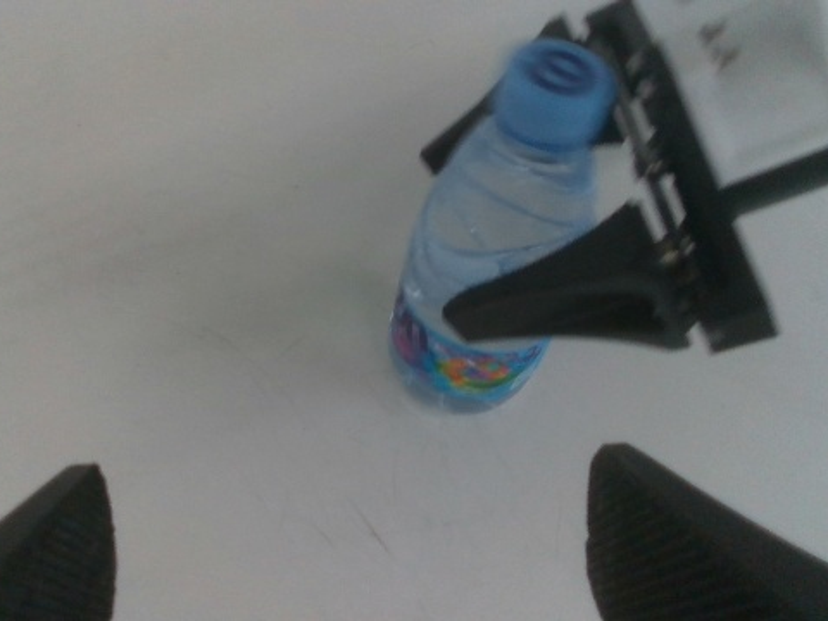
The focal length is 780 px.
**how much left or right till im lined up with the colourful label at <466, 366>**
My estimate is 4.5 centimetres to the right.

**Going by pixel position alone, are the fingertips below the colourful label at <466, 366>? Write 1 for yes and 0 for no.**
1.

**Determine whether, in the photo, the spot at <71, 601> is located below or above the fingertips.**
In the photo, the spot at <71, 601> is below the fingertips.

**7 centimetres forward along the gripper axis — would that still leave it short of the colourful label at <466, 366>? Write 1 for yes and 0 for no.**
1

